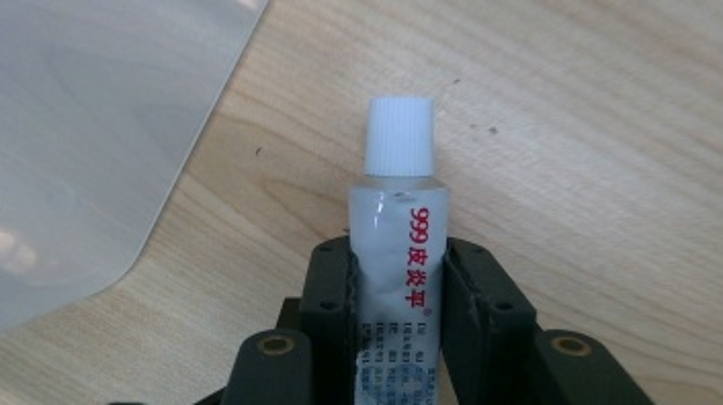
Prompt: For a loop over y counting up from 0 in top-left-origin pixel coordinates, which is reached first, the small white tube @ (398, 199) or the ribbed white cap @ (400, 115)?
Response: the ribbed white cap

Prompt: Zoomed in at the bottom of this image and scrolling up, which of the ribbed white cap @ (400, 115) or the small white tube @ (398, 199) comes into view first?
Response: the small white tube

